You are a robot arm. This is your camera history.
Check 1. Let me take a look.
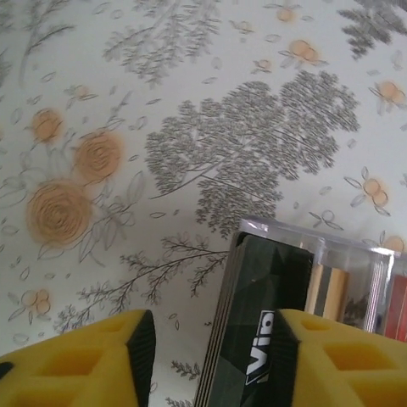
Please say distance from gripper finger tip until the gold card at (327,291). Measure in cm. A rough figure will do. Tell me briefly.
The fingertips are 6 cm from the gold card at (327,291).
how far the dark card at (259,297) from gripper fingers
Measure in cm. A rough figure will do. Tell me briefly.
My estimate: 4 cm.
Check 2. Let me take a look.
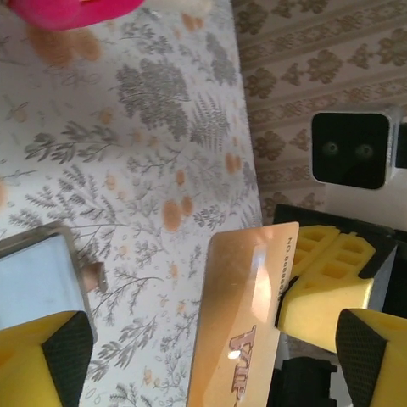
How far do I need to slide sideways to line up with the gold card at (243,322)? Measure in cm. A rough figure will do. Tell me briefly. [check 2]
My estimate is 1 cm right.
